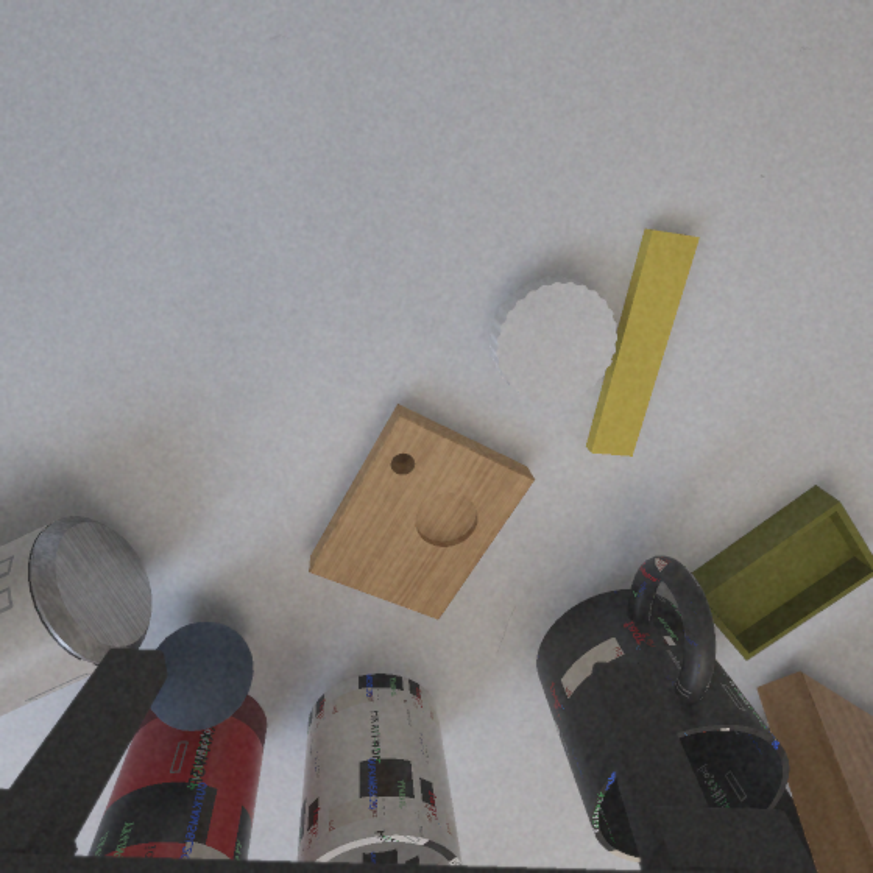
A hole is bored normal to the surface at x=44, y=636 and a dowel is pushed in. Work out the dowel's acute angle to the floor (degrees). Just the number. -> 80
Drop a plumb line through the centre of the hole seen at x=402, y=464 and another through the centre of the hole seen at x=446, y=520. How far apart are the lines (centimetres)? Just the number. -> 3.0
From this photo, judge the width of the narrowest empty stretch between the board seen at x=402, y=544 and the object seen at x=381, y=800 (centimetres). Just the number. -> 4.4
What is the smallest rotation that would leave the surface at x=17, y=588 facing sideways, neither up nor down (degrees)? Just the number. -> 44
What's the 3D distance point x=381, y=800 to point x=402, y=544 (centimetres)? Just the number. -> 9.2
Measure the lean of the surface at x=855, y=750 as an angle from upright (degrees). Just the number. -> 20
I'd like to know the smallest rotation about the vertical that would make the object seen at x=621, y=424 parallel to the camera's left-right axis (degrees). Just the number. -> 82
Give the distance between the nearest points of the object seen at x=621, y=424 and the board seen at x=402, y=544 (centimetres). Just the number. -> 2.4
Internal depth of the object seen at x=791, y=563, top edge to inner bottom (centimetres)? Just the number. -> 1.1
